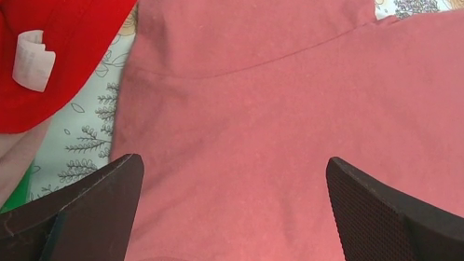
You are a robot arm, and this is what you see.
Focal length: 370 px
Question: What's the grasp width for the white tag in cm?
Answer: 1.6cm

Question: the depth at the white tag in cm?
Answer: 16.3cm

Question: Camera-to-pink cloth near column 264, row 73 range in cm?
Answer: 28.9cm

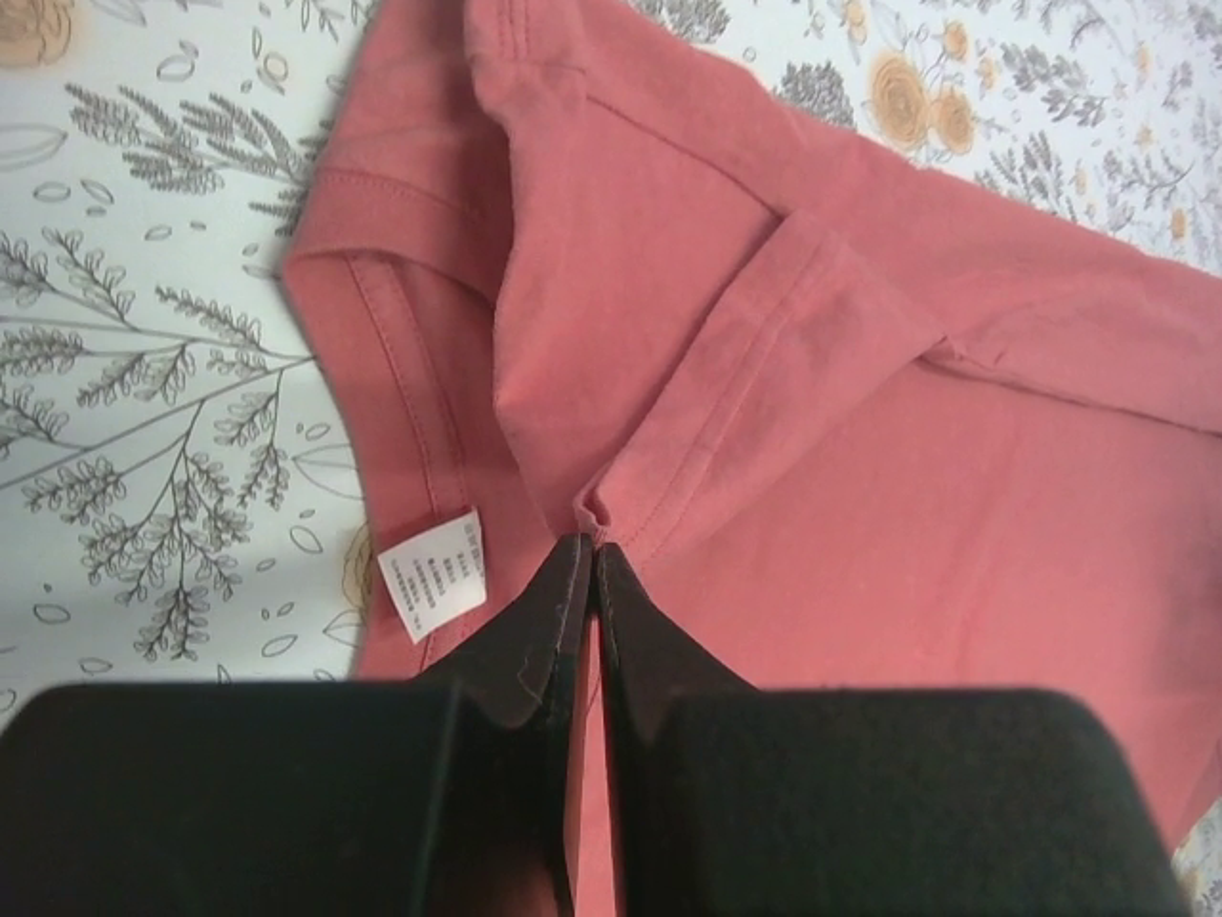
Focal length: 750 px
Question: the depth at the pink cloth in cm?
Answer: 31.8cm

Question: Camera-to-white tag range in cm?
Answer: 20.2cm

